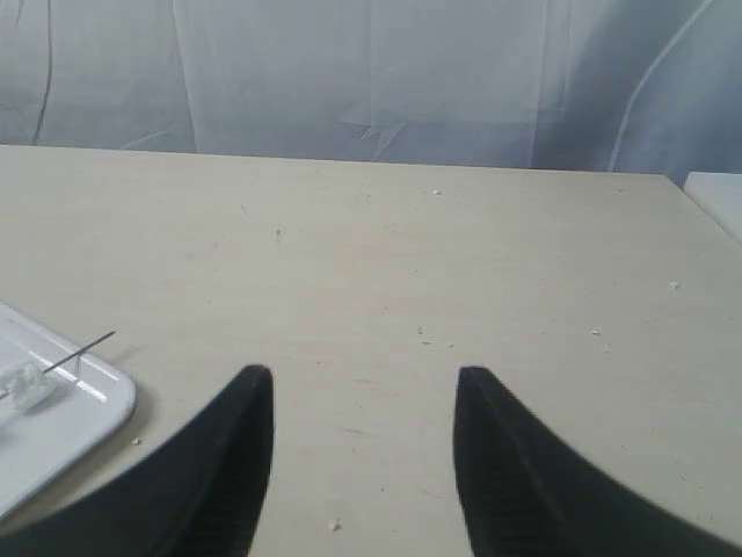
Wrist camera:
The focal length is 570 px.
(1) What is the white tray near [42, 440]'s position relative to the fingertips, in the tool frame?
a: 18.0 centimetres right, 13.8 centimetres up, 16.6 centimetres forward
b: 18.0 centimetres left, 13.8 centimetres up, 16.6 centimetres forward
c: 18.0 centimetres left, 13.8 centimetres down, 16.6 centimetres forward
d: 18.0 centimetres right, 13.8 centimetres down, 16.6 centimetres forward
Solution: c
